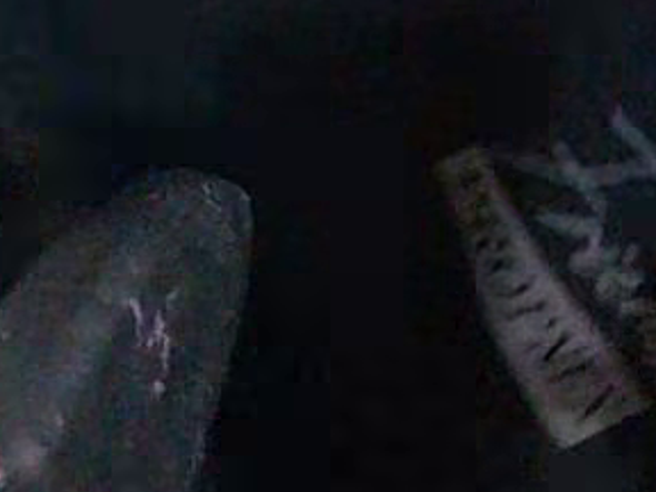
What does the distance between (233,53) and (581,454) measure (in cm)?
6.4

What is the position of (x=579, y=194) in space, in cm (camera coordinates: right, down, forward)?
(2.8, -0.6, 10.2)

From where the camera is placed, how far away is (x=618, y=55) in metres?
0.096

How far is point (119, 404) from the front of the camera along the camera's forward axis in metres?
0.070

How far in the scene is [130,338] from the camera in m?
0.072

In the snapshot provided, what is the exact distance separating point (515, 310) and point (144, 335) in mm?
49

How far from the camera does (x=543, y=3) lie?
9.5 cm

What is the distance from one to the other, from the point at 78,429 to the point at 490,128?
5.6cm

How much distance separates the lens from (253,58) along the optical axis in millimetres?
107

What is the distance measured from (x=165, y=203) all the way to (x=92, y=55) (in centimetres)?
3.7

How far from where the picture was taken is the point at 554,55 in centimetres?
9.7

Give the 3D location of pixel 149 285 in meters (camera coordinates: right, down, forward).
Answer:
(-0.014, 0.003, 0.075)

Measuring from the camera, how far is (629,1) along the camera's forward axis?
0.093 meters

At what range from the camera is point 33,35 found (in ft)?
0.373

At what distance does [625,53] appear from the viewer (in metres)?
0.096

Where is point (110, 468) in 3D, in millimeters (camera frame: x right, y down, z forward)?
(-15, 15, 70)

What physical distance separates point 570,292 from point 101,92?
0.060 m
